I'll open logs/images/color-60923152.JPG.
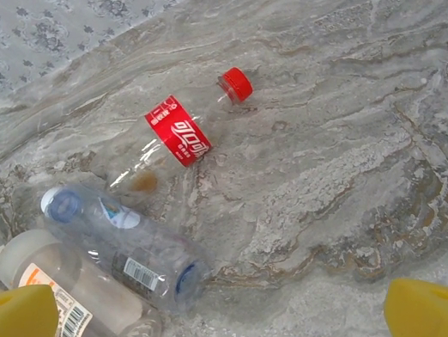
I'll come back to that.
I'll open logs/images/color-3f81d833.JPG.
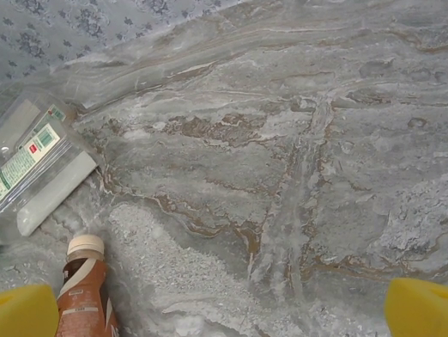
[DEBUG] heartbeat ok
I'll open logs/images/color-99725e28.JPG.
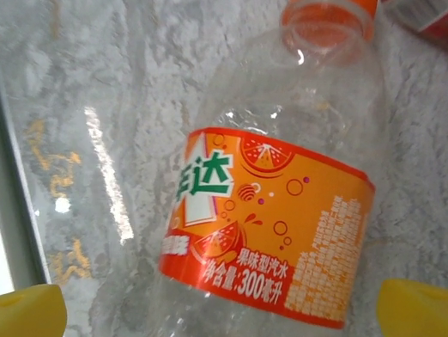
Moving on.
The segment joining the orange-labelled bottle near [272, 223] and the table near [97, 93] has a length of 99 millimetres.
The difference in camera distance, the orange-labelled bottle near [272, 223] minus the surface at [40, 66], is -62 millimetres.
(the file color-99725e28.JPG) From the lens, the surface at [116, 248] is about 135 millimetres away.
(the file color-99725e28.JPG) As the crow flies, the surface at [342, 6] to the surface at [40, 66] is 124 millimetres.
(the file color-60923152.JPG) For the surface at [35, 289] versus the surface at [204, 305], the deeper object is the surface at [204, 305].
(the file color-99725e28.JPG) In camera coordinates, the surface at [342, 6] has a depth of 107 millimetres.
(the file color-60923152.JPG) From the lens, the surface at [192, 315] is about 259 millimetres away.
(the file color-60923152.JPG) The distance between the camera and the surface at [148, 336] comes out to 249 millimetres.
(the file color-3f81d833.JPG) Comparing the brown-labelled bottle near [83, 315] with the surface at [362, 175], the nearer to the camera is the brown-labelled bottle near [83, 315].
